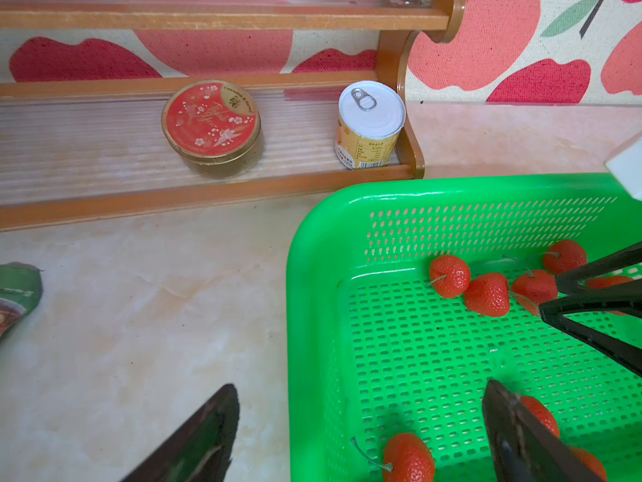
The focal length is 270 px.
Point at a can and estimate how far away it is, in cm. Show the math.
Position in the image: (371, 119)
Edges: (338, 123), (401, 128)
Apparent span = sqrt((401 - 338)**2 + (128 - 123)**2) = 63 px
Actual span ~ 6.8 cm
Depth = focal length * actual span / apparent span = 270 * 6.8 / 63 = 29.1 cm
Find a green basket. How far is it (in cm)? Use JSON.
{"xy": [395, 357], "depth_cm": 25.0}
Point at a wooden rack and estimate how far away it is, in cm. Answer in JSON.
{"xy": [286, 182], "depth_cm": 29.5}
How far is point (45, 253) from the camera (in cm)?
25.9
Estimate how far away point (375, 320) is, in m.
0.262
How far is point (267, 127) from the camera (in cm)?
35.6
